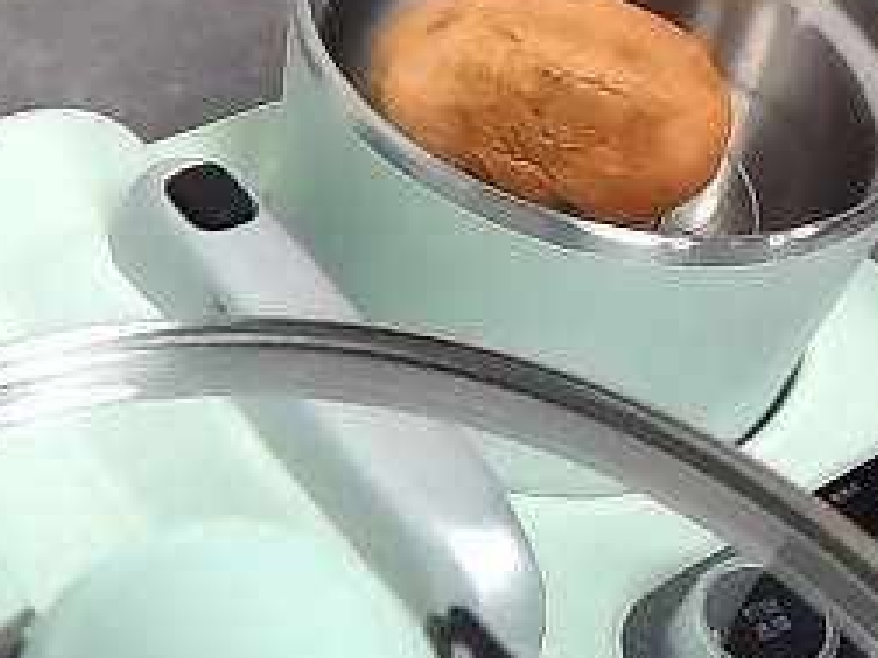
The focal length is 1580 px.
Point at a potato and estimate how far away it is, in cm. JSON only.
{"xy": [550, 89], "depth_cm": 39.4}
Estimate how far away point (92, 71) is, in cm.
58.0
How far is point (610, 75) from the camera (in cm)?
39.3
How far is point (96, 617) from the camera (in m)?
0.111
